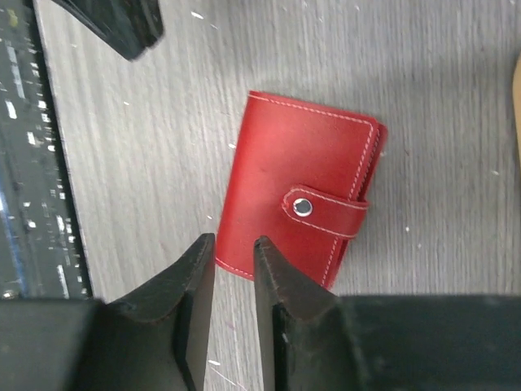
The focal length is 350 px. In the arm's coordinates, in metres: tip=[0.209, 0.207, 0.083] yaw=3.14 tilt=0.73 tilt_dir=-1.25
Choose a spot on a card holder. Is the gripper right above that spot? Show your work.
Card holder: at (308, 146)
Going straight down, the gripper lands at: (258, 216)
Offset right in the picture ≈ 0.026 m
Offset up in the picture ≈ 0.039 m
Picture right, in the arm's axes = (cos(yaw), sin(yaw)) = (cos(3.14), sin(3.14)) = (-1.000, 0.002)
Picture up, in the arm's axes = (-sin(yaw), cos(yaw)) = (-0.002, -1.000)
Move = offset right * picture right + offset up * picture up = 0.026 * (-1.000, 0.002) + 0.039 * (-0.002, -1.000) = (-0.026, -0.039) m
Target = tip + move = (0.209, 0.207) + (-0.026, -0.039) = (0.183, 0.168) m
Distance to move = sqrt((-0.026)^2 + (-0.039)^2) = 0.047 m
Lined up (within 0.02 m)? 0.047 >= 0.02, so no
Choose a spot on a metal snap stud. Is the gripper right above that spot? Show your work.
Metal snap stud: at (302, 204)
Going straight down, the gripper lands at: (258, 216)
Offset right in the picture ≈ 0.024 m
Offset up in the picture ≈ 0.009 m
Picture right, in the arm's axes = (cos(yaw), sin(yaw)) = (cos(3.14), sin(3.14)) = (-1.000, 0.002)
Picture up, in the arm's axes = (-sin(yaw), cos(yaw)) = (-0.002, -1.000)
Move = offset right * picture right + offset up * picture up = 0.024 * (-1.000, 0.002) + 0.009 * (-0.002, -1.000) = (-0.024, -0.009) m
Target = tip + move = (0.209, 0.207) + (-0.024, -0.009) = (0.185, 0.198) m
Distance to move = sqrt((-0.024)^2 + (-0.009)^2) = 0.026 m
Lined up (within 0.02 m)? 0.026 >= 0.02, so no
